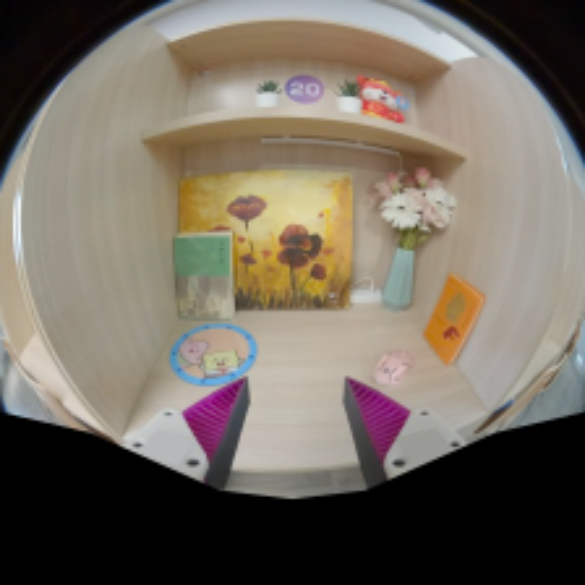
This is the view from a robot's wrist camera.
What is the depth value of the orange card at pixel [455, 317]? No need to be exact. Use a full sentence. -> The z-distance from the camera to the orange card at pixel [455, 317] is 43 cm.
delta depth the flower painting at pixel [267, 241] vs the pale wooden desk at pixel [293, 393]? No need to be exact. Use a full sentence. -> Measured from the camera, the flower painting at pixel [267, 241] sits behind the pale wooden desk at pixel [293, 393] by 20 cm.
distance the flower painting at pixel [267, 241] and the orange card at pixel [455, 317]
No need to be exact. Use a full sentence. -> A string stretched from the flower painting at pixel [267, 241] to the orange card at pixel [455, 317] would measure 52 cm.
